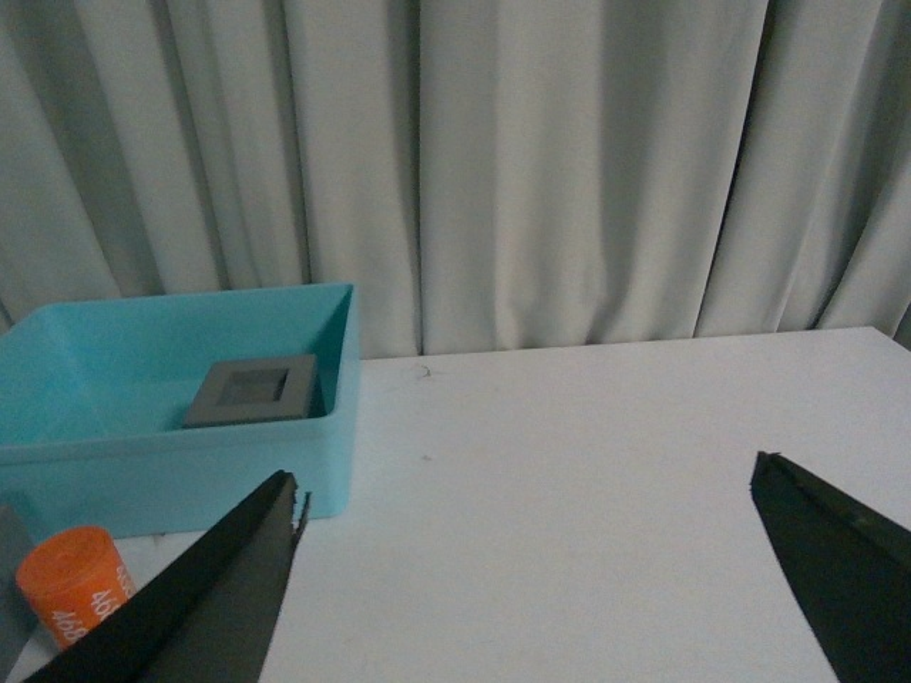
<question>Measure how far the orange cylinder sits above or below the gripper's centerline in the wrist view.
(A) up by 0.189 metres
(B) down by 0.189 metres</question>
<answer>(B) down by 0.189 metres</answer>
<question>How far to the side of the end effector does the orange cylinder lie?
(A) left by 0.213 metres
(B) right by 0.213 metres</question>
<answer>(A) left by 0.213 metres</answer>
<question>Distance the end effector must still advance to draw even with the orange cylinder?
(A) 0.071 metres
(B) 0.122 metres</question>
<answer>(B) 0.122 metres</answer>
